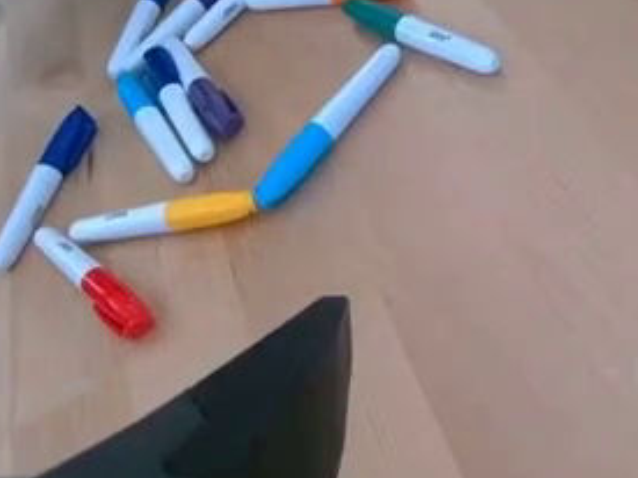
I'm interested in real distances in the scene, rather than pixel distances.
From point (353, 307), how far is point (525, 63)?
0.118m

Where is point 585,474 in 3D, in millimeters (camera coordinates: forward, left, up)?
(195, -71, -63)

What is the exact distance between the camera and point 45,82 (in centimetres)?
42.3

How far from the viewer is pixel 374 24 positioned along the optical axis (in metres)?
0.325

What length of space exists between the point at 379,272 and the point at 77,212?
0.504 ft

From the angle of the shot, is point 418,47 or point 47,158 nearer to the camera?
point 418,47

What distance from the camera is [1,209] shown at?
0.373m

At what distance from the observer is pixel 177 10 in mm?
392

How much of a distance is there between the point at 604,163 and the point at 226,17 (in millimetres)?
212

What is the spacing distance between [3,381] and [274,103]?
0.153 metres

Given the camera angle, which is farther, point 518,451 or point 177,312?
point 177,312

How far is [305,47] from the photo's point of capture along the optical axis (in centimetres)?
34.9

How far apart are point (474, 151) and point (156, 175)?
143 mm

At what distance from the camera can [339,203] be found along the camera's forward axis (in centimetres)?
28.7

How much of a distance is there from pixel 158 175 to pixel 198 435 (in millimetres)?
279

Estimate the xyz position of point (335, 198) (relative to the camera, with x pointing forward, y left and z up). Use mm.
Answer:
(288, -7, 15)

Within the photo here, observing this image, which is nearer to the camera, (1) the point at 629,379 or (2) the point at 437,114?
(1) the point at 629,379

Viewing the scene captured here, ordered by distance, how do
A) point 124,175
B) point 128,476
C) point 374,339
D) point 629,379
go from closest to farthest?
1. point 128,476
2. point 629,379
3. point 374,339
4. point 124,175

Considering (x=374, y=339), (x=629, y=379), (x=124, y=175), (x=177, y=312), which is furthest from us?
(x=124, y=175)

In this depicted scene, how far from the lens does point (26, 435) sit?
28.8 centimetres

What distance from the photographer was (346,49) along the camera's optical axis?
33.6 cm

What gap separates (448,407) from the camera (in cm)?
22.3

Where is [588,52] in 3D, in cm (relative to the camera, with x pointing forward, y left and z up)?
(27.6, -10.2, 7.1)
